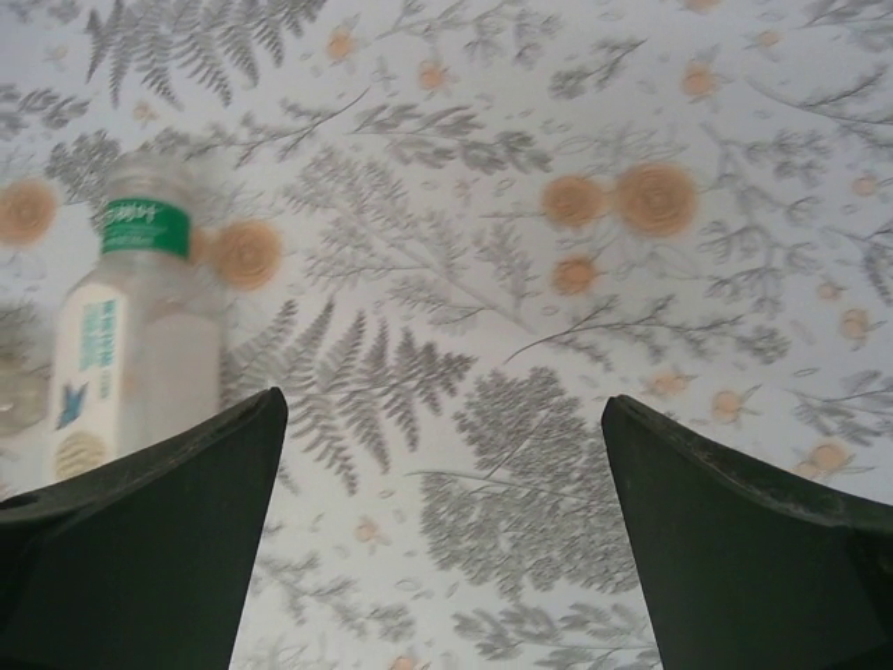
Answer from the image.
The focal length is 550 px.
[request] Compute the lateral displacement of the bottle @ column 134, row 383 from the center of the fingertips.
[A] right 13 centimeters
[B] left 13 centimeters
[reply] [B]
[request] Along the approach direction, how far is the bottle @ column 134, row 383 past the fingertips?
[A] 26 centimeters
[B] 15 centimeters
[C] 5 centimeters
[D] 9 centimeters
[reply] [C]
